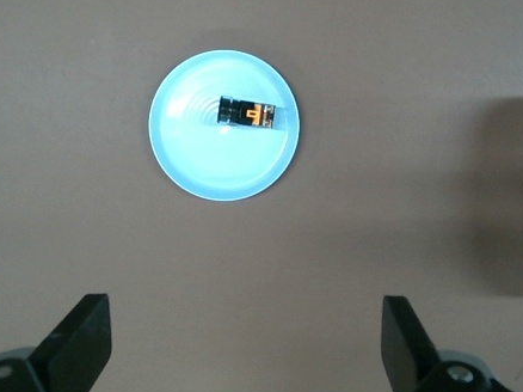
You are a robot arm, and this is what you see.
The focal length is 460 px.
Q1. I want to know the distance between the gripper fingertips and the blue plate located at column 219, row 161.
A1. It's 425 millimeters.

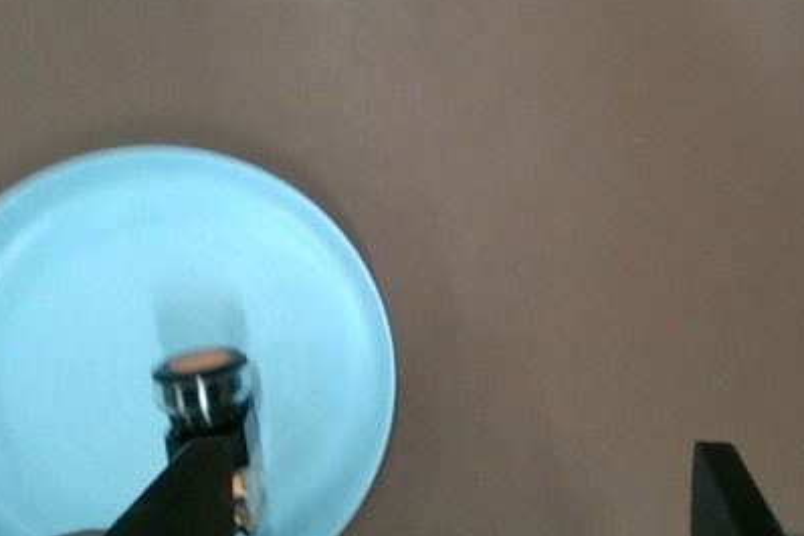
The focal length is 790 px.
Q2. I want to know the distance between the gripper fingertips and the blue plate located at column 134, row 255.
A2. It's 212 millimeters.

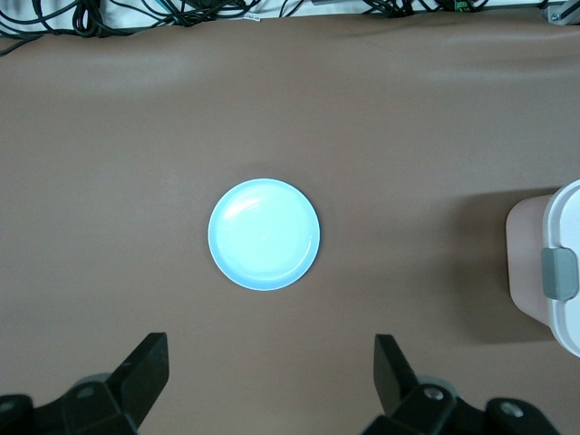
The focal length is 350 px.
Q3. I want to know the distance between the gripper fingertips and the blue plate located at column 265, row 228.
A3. It's 432 millimeters.

